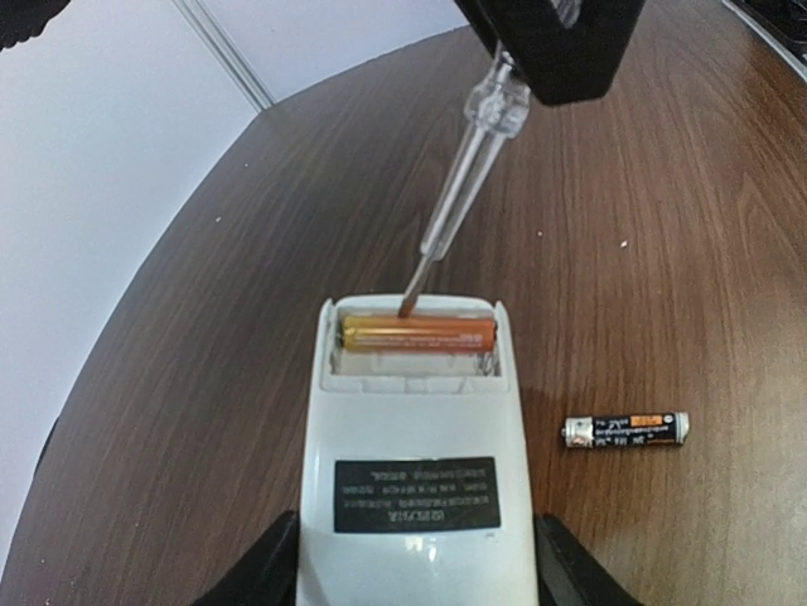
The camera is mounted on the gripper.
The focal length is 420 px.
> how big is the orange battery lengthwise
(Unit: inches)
1.7
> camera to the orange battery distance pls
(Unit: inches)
4.6
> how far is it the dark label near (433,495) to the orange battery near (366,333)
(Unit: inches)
1.9
